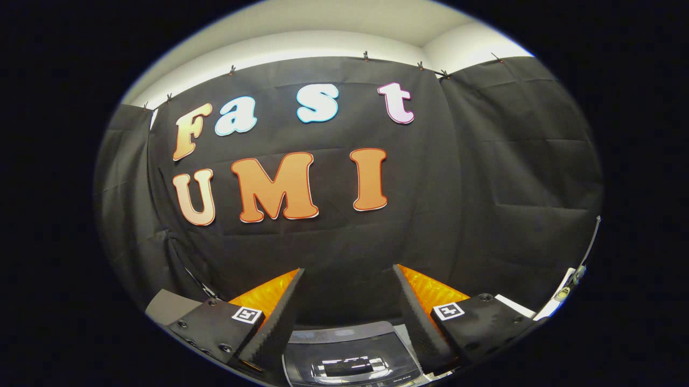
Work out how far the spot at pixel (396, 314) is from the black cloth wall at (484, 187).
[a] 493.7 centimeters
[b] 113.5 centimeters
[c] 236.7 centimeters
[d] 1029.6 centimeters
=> b
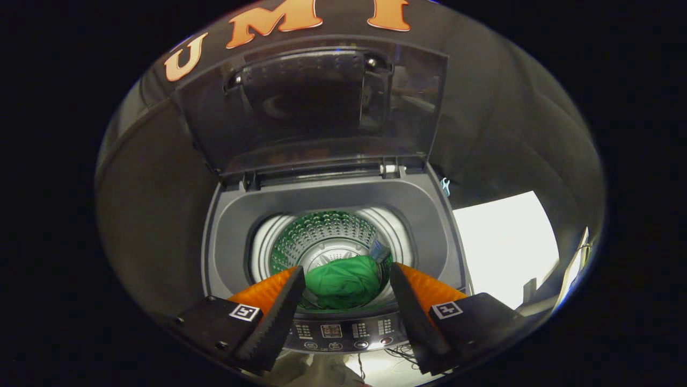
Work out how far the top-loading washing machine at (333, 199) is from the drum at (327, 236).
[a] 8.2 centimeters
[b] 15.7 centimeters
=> a
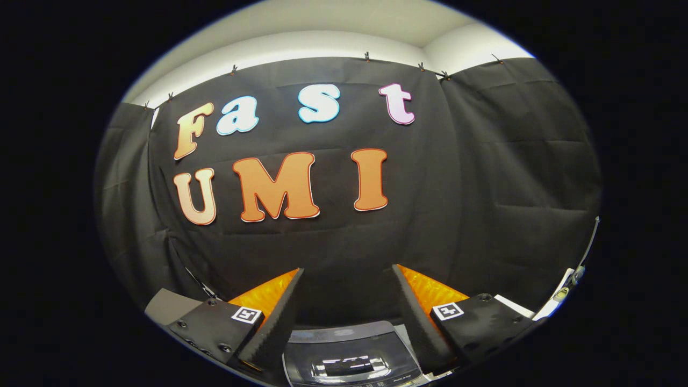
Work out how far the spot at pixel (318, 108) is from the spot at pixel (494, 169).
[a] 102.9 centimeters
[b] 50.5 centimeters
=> a
